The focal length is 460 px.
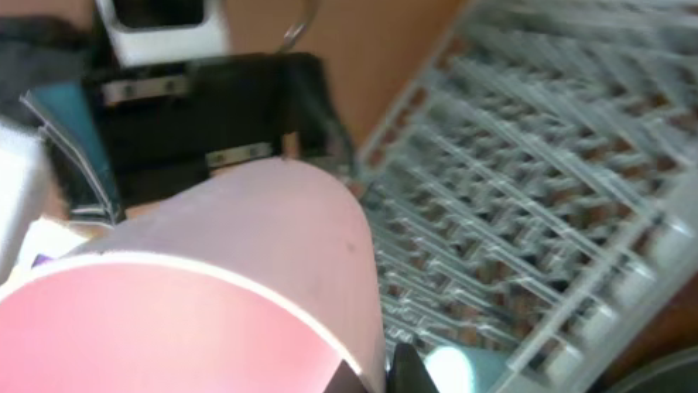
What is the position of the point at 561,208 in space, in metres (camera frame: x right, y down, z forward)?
(0.225, 0.013, 0.469)

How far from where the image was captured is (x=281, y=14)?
2.734 ft

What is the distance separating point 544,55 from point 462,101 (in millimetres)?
156

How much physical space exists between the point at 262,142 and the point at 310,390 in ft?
0.565

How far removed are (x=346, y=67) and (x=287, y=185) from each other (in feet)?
2.671

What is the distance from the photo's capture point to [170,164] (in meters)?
0.251

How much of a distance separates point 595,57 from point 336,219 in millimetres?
513

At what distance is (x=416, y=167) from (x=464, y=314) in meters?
0.289

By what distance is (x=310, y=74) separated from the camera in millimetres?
247

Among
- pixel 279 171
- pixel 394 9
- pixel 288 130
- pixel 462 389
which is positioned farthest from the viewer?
pixel 394 9

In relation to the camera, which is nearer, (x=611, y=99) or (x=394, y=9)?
(x=611, y=99)

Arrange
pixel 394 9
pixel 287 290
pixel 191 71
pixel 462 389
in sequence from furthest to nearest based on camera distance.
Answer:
pixel 394 9 → pixel 462 389 → pixel 191 71 → pixel 287 290

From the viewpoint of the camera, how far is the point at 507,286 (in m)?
0.483

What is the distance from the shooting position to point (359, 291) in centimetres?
9.6

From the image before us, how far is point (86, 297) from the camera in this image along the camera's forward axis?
99 mm

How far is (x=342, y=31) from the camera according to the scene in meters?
0.869

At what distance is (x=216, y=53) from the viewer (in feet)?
0.818

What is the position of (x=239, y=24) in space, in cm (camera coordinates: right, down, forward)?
(-19.2, -30.4, 82.5)

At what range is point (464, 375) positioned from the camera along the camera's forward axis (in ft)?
1.174

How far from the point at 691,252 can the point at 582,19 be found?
0.324m

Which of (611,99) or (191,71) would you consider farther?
(611,99)

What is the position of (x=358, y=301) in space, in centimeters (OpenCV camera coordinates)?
(0.2, 2.1, 9.0)

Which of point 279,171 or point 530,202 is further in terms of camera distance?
point 530,202
